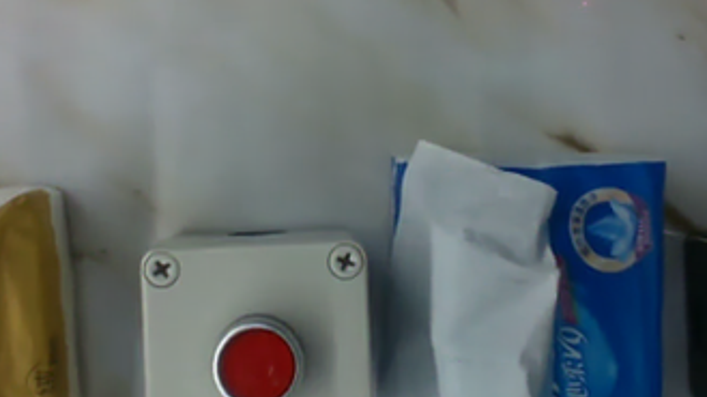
> Identify whichever of the surface at (241, 322) and the surface at (643, 3) lies farther from the camera.
the surface at (643, 3)
> camera to the surface at (84, 228) distance pls
~0.391 m
> Estimate the camera's range to the surface at (555, 241).
~0.351 m
> What's the length of the vector from the surface at (84, 228) to the surface at (89, 277)?
~0.020 m
> What distance separates the surface at (7, 46) from the camera?
~0.386 m
> What's the z-distance of the surface at (327, 31) from the camera?
~0.396 m
> depth from camera for the surface at (89, 277)
~0.391 m
> How far is the surface at (7, 46) from the surface at (241, 322)?
~0.168 m
